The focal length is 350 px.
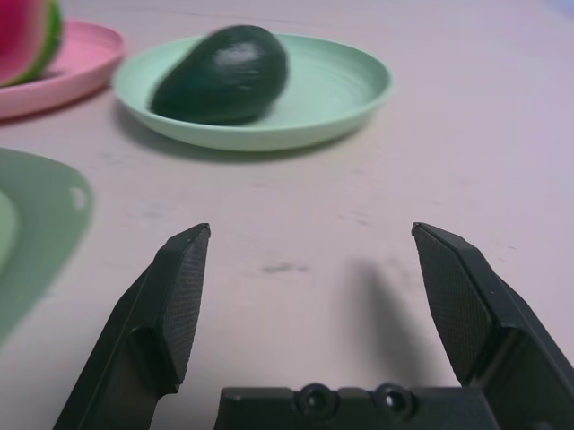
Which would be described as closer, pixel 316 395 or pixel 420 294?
pixel 316 395

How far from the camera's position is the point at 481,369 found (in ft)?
0.269

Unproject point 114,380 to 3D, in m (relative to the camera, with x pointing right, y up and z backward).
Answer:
(-0.034, -0.034, -0.071)

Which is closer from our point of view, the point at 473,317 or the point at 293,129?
the point at 473,317

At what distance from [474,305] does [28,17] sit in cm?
30.4

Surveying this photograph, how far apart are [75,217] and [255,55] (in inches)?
5.35

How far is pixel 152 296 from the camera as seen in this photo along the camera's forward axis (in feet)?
0.284

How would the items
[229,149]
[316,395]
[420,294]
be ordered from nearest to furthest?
[316,395] < [420,294] < [229,149]

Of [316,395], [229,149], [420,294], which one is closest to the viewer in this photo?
[316,395]

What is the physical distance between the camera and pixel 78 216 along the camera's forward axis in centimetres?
17.1

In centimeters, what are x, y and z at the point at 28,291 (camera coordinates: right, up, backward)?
(-9.9, -3.0, -13.7)

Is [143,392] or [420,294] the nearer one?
[143,392]

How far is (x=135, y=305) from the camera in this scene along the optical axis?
84mm

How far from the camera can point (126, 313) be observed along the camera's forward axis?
0.083 meters

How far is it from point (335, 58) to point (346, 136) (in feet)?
0.316

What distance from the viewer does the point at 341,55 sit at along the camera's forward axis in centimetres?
29.4

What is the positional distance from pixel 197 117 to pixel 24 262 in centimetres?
12.1

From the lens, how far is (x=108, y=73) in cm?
26.6

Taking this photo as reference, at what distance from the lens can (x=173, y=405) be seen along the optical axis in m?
0.108

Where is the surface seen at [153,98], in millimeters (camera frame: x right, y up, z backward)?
(-82, 74, -225)

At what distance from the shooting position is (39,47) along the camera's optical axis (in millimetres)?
242

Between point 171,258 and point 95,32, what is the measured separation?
31.5 cm
